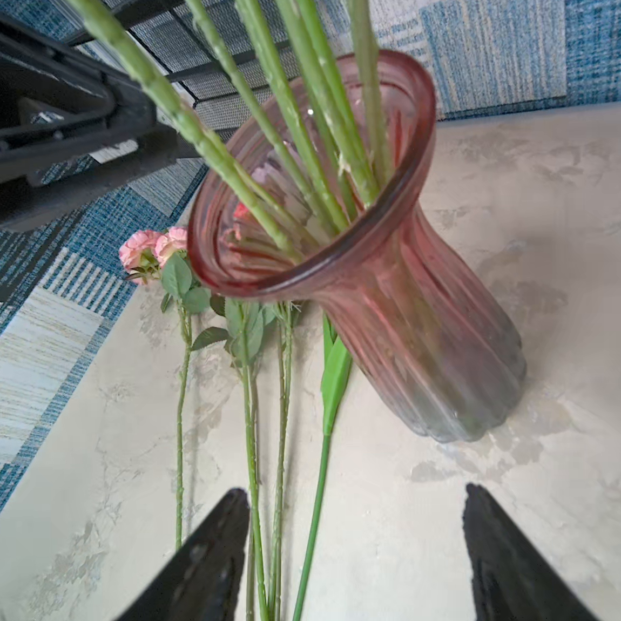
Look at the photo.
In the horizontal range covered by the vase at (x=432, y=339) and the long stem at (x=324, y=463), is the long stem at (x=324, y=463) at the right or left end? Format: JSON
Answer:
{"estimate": "left"}
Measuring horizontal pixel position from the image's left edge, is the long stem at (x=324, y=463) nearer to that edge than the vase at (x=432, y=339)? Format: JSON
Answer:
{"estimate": "yes"}
